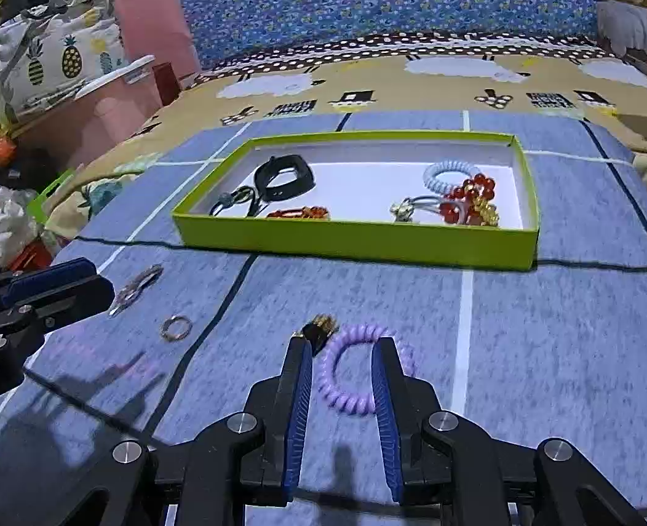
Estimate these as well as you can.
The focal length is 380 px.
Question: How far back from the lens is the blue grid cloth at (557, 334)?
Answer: Estimated at 180mm.

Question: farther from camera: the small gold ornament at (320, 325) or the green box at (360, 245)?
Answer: The green box sits farther back.

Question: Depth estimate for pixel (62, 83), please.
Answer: About 842mm from the camera.

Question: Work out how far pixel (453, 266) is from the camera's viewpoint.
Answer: 238mm or so.

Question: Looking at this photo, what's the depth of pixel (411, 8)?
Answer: I'd estimate 1149mm.

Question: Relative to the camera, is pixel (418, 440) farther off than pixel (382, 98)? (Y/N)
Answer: N

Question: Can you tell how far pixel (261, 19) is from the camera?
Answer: Close to 1283mm.

